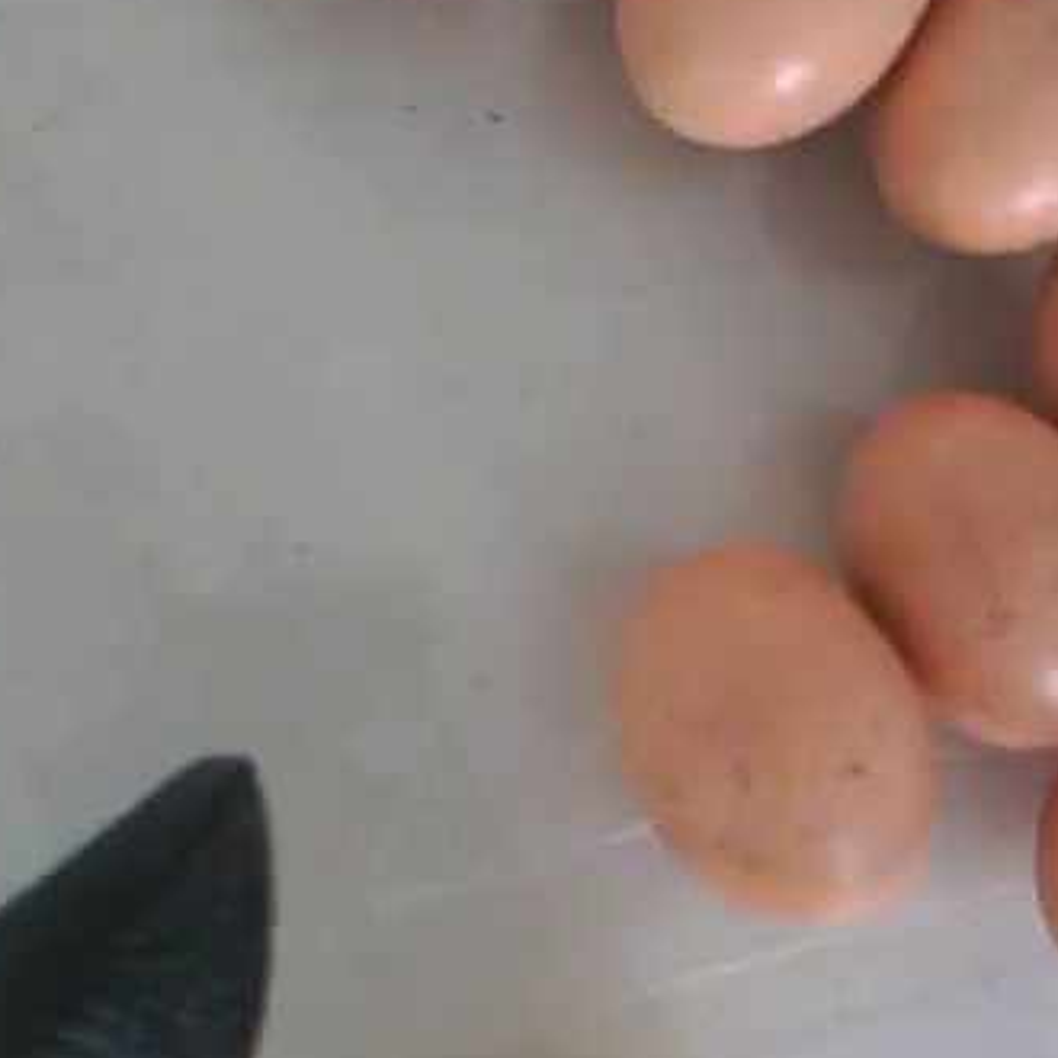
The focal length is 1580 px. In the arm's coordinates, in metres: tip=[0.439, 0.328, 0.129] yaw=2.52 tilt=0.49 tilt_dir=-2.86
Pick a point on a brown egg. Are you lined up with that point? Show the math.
Brown egg: pixel (777, 755)
Spot straight below the gripper: (440, 676)
Gap right in the picture ≈ 0.037 m
Gap up in the picture ≈ -0.007 m
Picture right, in the arm's axes = (cos(yaw), sin(yaw)) = (cos(2.52), sin(2.52)) = (-0.813, 0.582)
Picture up, in the arm's axes = (-sin(yaw), cos(yaw)) = (-0.582, -0.813)
Move = gap right × picture right + gap up × picture up = 0.037 × (-0.813, 0.582) + (-0.007) × (-0.582, -0.813) = (-0.026, 0.027) m
Goal = tip + move = (0.439, 0.328) + (-0.026, 0.027) = (0.413, 0.355) m
Distance to move = √((-0.026)² + 0.027²) = 0.037 m
Lined up (within 0.02 m)? 0.037 ≥ 0.02, so no
